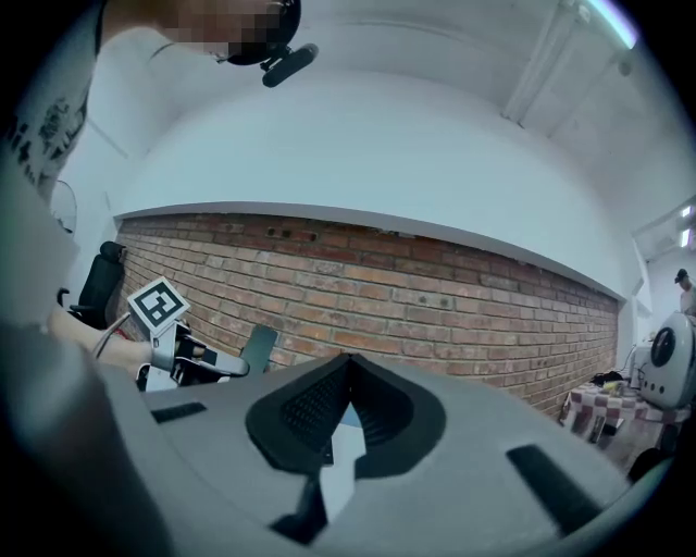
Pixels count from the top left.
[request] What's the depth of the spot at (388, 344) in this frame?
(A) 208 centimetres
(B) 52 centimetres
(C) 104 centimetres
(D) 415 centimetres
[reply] B
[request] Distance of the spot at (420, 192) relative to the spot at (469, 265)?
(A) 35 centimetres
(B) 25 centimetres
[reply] A
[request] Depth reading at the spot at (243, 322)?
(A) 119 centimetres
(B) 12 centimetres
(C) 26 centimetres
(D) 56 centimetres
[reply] D
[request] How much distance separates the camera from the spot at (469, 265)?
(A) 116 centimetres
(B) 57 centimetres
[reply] B
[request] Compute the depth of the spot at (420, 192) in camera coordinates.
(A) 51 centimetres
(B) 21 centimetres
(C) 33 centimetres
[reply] A
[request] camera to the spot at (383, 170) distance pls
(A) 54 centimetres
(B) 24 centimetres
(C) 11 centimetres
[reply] A
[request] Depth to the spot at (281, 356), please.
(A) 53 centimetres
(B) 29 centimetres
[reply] A
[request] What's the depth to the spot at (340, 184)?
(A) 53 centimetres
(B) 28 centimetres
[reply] A
